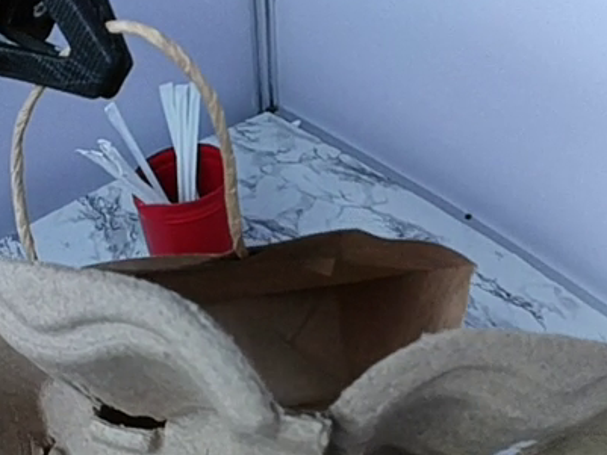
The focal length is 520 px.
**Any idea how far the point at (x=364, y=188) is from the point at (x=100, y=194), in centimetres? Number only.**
38.7

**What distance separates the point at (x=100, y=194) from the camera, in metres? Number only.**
0.738

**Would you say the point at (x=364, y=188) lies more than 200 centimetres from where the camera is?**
No.

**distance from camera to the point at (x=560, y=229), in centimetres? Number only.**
60.6

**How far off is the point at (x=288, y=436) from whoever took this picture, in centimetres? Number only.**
7.6

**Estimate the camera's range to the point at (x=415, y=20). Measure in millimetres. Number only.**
640

